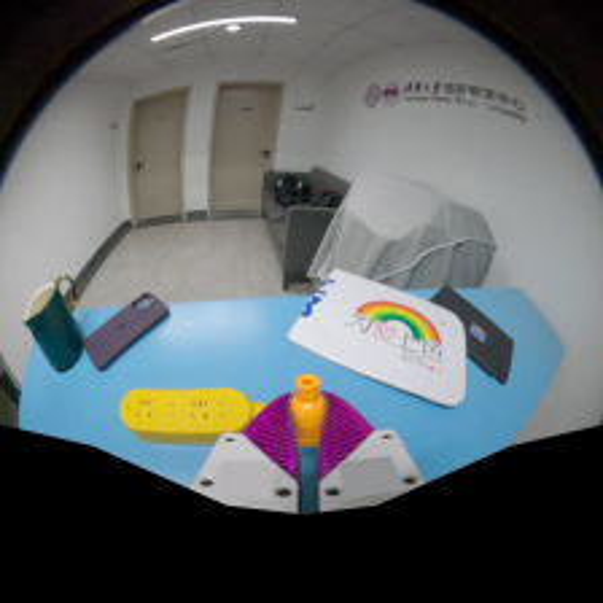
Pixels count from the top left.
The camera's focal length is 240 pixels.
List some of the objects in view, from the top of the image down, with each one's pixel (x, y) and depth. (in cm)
beige door: [246, 114], 239.2 cm
beige door: [157, 130], 211.6 cm
black bag: [292, 189], 231.6 cm
black bag: [329, 197], 196.4 cm
gray sofa: [297, 232], 160.5 cm
white cloth cover: [397, 232], 71.4 cm
purple phone case: [119, 332], 28.2 cm
white rainbow bag: [410, 343], 34.7 cm
black laptop: [491, 345], 36.7 cm
yellow power strip: [187, 415], 19.8 cm

